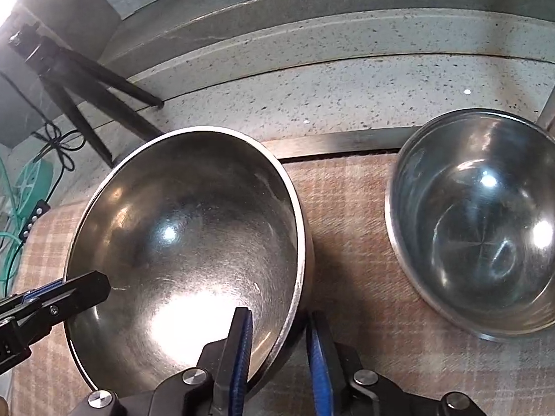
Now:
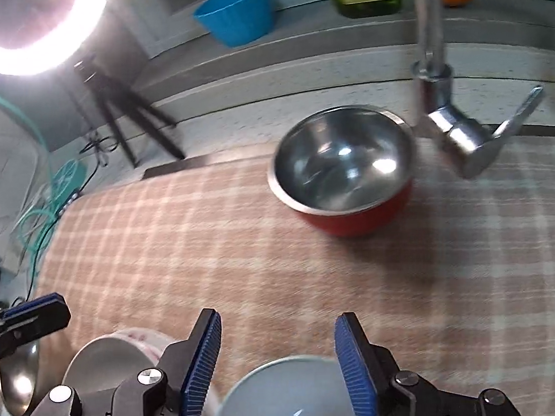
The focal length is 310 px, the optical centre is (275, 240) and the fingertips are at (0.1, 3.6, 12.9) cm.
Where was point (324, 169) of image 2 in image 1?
[447, 197]
